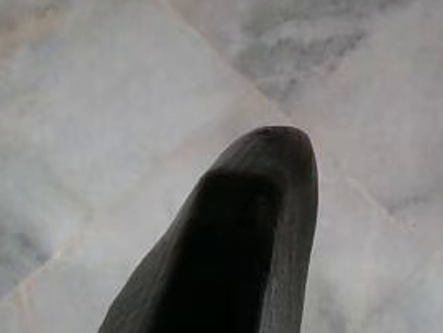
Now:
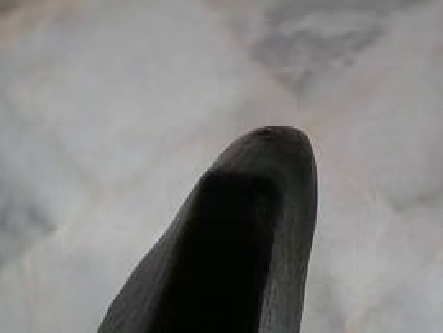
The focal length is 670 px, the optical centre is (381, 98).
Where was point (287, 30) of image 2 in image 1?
[269, 39]
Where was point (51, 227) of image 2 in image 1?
[45, 252]
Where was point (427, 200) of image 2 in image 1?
[421, 201]
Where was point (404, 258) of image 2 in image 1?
[402, 260]
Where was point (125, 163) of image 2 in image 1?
[115, 184]
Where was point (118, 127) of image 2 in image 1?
[106, 148]
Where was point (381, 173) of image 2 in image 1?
[373, 176]
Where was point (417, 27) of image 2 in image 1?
[399, 28]
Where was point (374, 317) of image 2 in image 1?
[376, 321]
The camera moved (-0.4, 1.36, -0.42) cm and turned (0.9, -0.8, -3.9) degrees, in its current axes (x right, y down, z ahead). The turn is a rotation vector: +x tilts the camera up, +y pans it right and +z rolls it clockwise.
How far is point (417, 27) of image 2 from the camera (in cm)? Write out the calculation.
In image 1: (399, 28)
Lens distortion: small
Corrected for the turn = (399, 28) rotated by (-0.9, 0.8, 3.9) degrees = (413, 40)
Parallax in y = 40 - 27 = 13 px
Pixels from centre = 40 - 98 = -58 px
Depth = (focal length * move down - pixels from centre * move ahead) / parallax = (670 * 1.36 - (-58) * (-0.42)) / 13 = (911.2 - 24.36) / 13 = 886.84 / 13 = 68.2 cm
